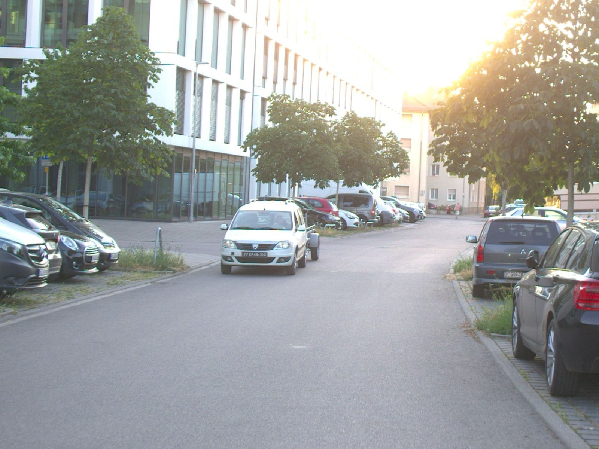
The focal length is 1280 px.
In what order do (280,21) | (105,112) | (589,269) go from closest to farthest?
(589,269) < (105,112) < (280,21)

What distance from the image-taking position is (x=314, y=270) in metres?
30.8

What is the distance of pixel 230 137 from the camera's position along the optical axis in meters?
62.9

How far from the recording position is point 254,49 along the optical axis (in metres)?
68.1

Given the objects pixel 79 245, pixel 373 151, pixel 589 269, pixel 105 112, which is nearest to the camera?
pixel 589 269

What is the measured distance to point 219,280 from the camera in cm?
2722

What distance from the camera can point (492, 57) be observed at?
1698 cm

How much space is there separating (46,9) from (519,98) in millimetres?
42637

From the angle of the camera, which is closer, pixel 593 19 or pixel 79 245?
pixel 593 19

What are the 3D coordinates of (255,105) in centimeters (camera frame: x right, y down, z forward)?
(-236, -628, 6812)

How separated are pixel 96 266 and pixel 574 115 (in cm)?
1069

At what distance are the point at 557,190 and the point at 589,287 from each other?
24.6 ft

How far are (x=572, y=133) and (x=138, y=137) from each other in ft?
49.0

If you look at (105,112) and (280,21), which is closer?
(105,112)

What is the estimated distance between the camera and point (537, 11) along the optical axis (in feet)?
52.5

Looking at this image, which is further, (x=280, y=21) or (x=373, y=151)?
(x=280, y=21)

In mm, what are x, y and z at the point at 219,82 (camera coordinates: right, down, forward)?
(-3743, -6623, 60348)

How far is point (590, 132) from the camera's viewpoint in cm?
1583

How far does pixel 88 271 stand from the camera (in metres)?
23.6

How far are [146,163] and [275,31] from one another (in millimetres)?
42766

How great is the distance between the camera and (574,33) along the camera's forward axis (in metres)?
16.5

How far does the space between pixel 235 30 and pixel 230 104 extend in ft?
11.9

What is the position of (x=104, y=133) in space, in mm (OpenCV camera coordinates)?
(-4188, -1935, 27587)
